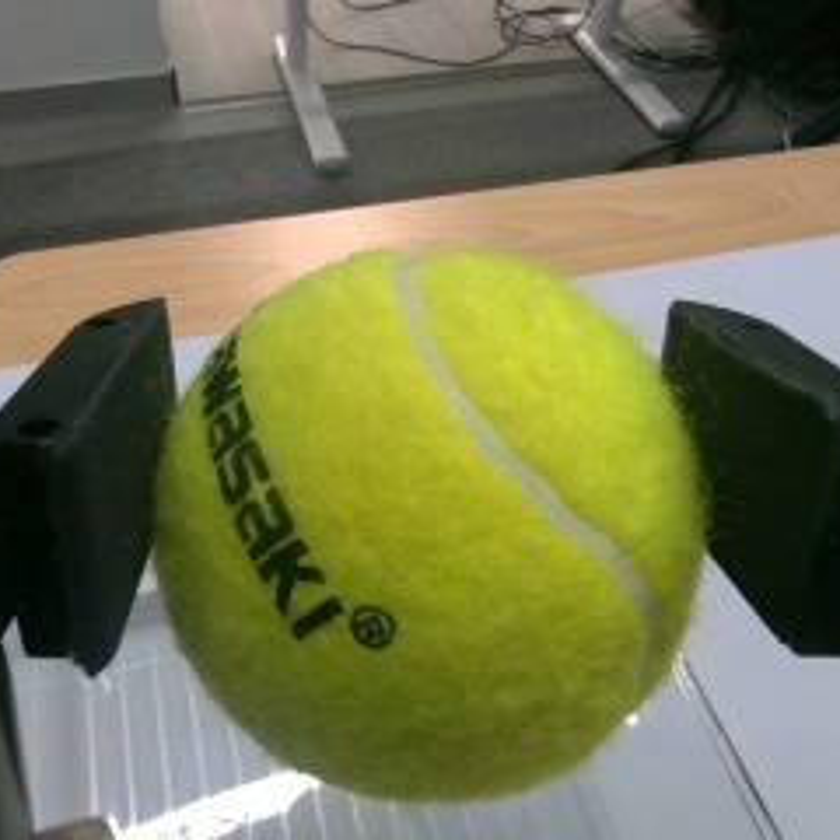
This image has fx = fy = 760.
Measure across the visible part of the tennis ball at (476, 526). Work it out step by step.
True span: about 6.5 cm
Endpoints: (159, 526), (701, 526)
Span in pixels = 701 - 159 = 542 px
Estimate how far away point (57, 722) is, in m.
0.223
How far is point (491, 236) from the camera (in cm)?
42.2
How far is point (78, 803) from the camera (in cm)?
21.0
